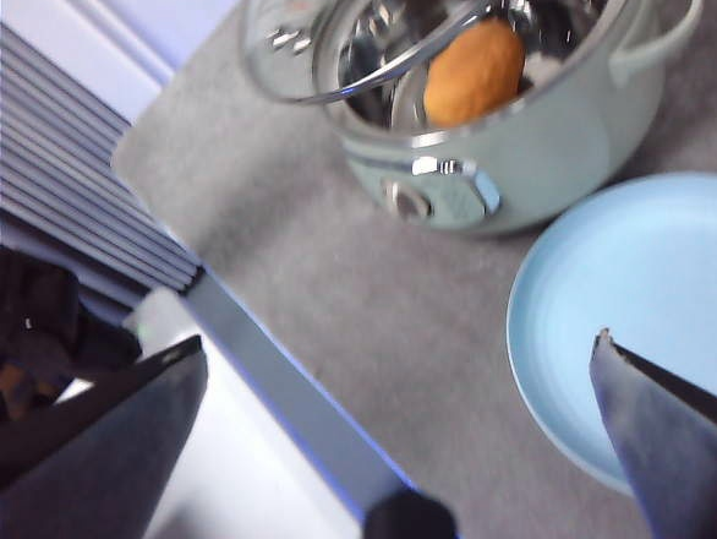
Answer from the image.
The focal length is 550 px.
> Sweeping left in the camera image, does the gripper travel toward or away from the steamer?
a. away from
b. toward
a
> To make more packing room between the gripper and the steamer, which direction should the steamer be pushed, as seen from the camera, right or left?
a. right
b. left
a
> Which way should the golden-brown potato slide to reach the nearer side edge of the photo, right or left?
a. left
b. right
b
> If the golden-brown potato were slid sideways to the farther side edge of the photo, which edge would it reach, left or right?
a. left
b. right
a
